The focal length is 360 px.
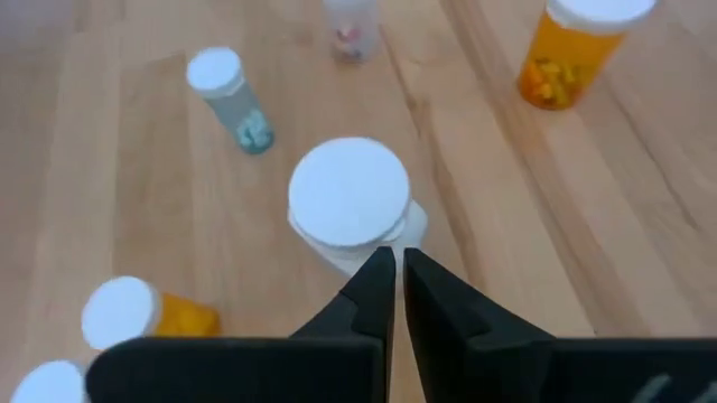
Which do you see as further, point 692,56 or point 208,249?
point 692,56

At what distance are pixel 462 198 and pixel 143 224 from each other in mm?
182

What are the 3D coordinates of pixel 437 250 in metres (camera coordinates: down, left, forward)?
(0.023, -0.040, 0.188)

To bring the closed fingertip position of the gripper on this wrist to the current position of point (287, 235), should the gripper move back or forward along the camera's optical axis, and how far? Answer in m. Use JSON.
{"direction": "forward", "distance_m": 0.089}

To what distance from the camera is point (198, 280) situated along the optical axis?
0.192 m

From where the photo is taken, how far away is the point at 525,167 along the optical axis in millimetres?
202

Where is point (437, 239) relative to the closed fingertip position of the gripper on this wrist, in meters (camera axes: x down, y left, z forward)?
(-0.002, -0.030, 0.081)

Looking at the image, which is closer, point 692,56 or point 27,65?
point 692,56

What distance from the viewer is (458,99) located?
22.4 centimetres

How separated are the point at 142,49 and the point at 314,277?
22.0 centimetres

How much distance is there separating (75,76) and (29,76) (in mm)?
37

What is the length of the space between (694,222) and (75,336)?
0.323m

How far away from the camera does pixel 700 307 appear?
6.56 inches

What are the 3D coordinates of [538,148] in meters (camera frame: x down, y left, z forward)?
(-0.033, -0.101, 0.206)

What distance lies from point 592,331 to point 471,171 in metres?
0.097

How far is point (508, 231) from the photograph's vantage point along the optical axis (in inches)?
7.42

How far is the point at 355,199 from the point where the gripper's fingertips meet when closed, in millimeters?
24

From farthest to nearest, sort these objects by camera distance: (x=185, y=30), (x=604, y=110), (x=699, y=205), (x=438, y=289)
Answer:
(x=185, y=30)
(x=604, y=110)
(x=699, y=205)
(x=438, y=289)

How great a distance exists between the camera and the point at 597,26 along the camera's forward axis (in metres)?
0.159

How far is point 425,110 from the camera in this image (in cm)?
22.3

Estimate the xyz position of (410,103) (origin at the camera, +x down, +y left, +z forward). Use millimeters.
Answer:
(-64, -31, 226)

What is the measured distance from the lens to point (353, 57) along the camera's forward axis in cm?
23.8

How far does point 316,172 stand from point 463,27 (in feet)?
0.625

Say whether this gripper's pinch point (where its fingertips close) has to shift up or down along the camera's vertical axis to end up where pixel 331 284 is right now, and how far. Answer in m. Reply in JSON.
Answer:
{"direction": "down", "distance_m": 0.021}

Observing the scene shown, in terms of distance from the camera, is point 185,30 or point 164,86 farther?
point 185,30

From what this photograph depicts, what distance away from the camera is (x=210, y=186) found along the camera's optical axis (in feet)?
0.704

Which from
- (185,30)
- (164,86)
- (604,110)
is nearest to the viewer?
(604,110)
